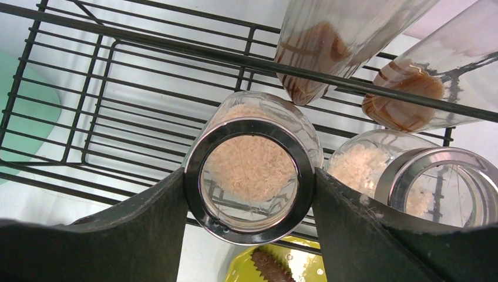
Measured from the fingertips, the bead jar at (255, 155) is 2 centimetres away.
